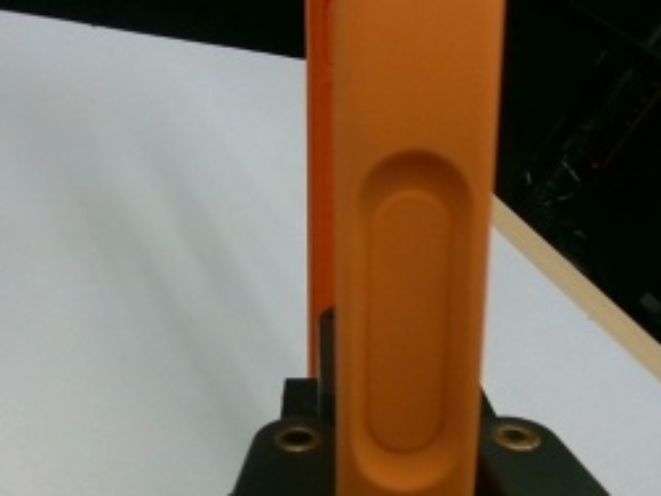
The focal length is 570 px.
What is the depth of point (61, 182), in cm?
31.8
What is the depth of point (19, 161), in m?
0.317
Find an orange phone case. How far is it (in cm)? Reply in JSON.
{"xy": [415, 56], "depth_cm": 4.3}
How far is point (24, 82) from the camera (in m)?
0.376
